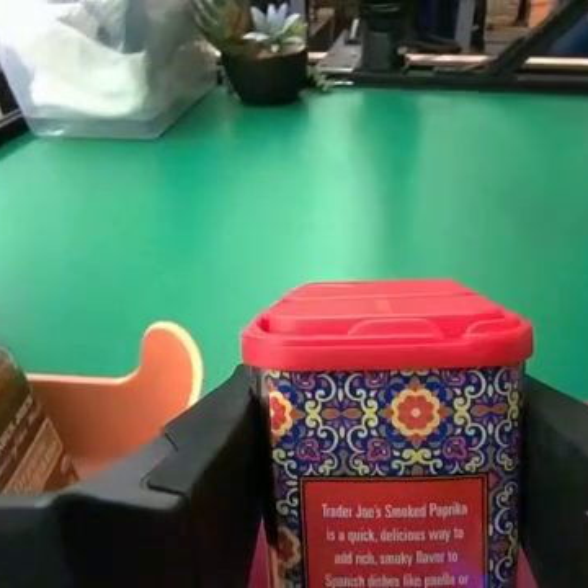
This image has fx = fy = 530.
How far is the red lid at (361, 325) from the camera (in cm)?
8.1
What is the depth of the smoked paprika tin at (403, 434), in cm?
7.9
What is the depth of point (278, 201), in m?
0.441
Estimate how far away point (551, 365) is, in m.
0.286
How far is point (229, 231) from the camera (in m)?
0.406
